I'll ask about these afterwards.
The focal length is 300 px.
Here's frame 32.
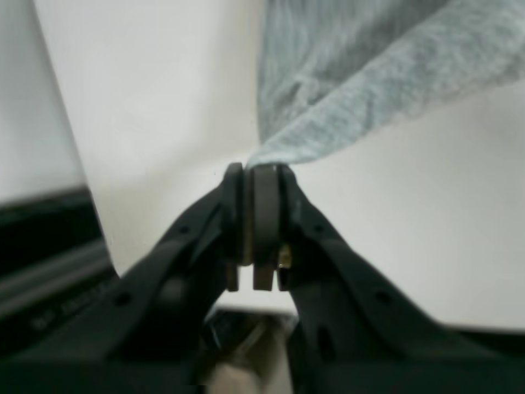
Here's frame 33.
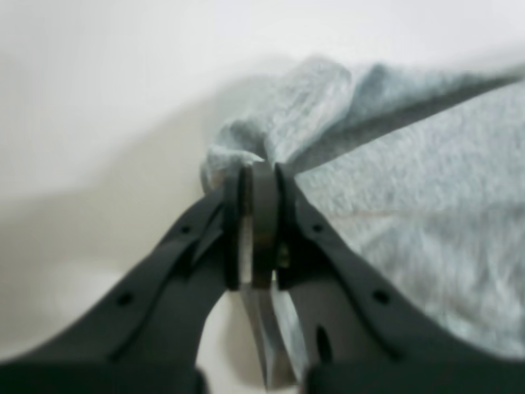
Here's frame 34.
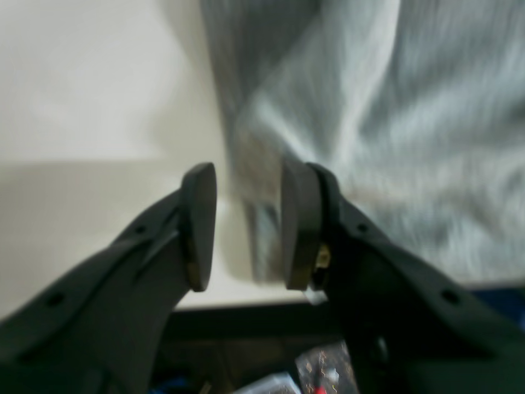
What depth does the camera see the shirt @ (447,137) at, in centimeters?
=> 15.9
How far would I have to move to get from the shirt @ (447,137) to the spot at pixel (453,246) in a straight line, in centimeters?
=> 6.4
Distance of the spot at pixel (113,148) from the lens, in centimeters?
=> 16.2
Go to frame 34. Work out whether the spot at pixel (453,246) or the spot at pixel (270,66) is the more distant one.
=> spot at pixel (453,246)
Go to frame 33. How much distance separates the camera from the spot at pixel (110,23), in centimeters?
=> 17.2
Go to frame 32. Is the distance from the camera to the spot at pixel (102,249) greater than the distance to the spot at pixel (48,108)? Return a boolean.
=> true
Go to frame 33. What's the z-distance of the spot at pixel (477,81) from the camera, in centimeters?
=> 17.3
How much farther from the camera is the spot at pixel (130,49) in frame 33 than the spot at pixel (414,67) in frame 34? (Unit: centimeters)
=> 2.5
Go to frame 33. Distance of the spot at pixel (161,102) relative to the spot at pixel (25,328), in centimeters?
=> 17.9
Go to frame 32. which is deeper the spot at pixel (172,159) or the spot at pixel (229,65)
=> spot at pixel (172,159)
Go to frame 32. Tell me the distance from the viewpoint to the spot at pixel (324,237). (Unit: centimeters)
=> 8.1
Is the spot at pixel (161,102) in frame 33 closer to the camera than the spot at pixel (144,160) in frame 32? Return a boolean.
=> true
